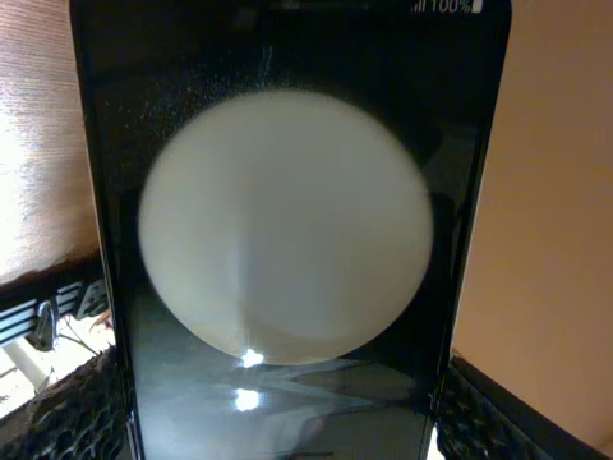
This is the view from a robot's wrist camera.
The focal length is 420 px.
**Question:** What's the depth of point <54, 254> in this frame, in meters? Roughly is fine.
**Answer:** 0.37 meters

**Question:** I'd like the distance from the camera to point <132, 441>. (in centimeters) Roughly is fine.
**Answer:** 10 centimeters

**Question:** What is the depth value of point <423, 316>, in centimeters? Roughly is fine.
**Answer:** 9 centimeters

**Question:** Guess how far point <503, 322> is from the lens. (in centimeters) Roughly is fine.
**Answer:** 79 centimeters

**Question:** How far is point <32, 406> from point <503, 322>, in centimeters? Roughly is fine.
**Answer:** 85 centimeters

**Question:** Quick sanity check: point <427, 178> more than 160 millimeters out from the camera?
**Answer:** No

